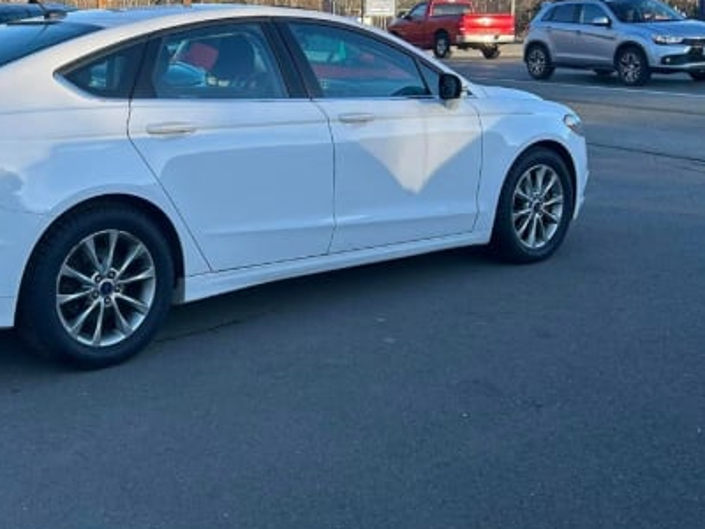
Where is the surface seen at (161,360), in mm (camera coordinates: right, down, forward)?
(-888, 447, 4753)

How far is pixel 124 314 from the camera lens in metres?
4.65

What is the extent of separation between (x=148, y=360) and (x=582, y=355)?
79.3 inches

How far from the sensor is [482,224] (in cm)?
629

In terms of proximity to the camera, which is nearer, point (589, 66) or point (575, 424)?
point (575, 424)

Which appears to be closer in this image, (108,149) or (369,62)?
(108,149)

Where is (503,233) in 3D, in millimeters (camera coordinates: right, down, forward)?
(903, -195, 6424)

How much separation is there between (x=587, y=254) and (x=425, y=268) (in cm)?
121

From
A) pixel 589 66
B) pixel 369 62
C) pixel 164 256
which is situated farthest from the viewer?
pixel 589 66

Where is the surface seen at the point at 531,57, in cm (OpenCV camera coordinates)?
(403, -472, 2376)

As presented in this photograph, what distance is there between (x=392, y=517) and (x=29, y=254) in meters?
1.87

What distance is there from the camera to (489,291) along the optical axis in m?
6.00

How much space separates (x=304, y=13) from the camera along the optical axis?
17.7 ft

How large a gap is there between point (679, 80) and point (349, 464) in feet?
68.9

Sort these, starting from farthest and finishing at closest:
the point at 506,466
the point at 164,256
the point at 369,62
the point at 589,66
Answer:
the point at 589,66, the point at 369,62, the point at 164,256, the point at 506,466

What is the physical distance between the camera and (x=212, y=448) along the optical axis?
3875mm

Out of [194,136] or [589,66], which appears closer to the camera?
[194,136]

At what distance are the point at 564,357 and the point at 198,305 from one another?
1.94 meters

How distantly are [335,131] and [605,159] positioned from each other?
6685 millimetres

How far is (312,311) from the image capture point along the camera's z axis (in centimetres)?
557

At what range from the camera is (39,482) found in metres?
3.56

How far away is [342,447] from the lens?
3936 millimetres

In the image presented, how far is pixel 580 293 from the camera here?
605 centimetres
